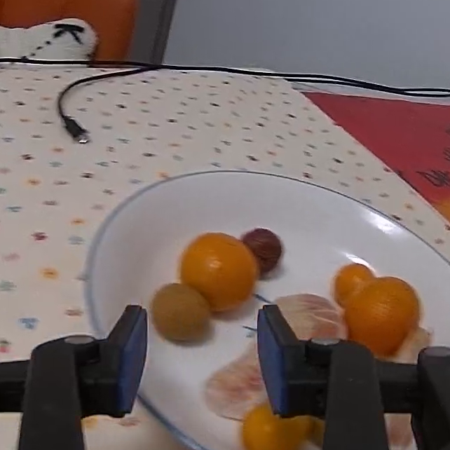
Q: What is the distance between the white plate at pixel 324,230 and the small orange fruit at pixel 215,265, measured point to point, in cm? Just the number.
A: 9.9
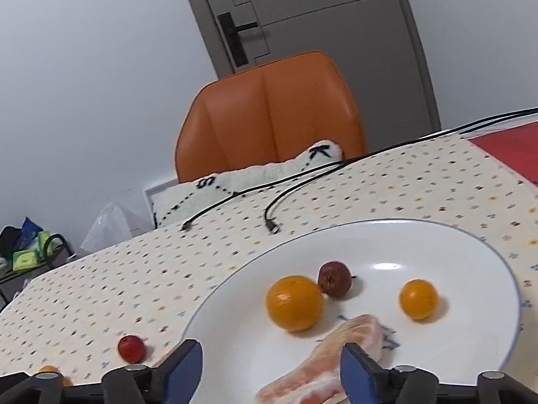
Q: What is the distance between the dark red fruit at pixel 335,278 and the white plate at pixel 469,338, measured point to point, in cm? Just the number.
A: 10.4
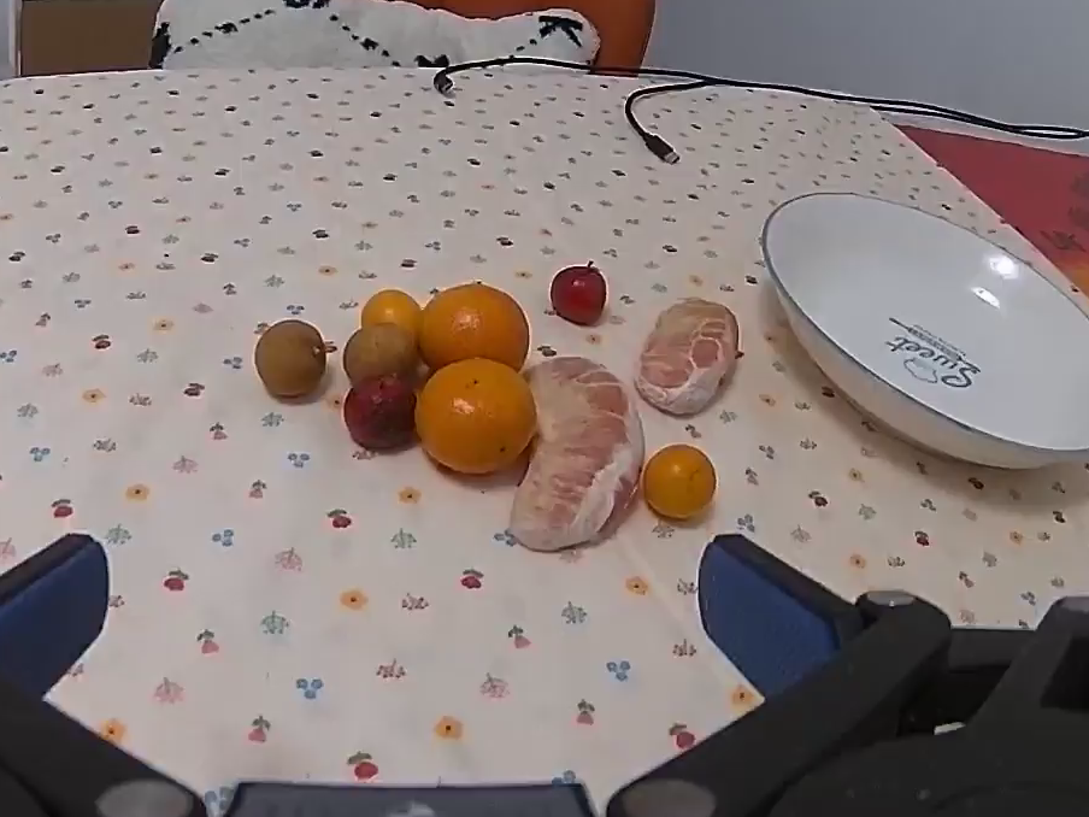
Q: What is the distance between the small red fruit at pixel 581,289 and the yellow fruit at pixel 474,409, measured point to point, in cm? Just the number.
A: 11.4
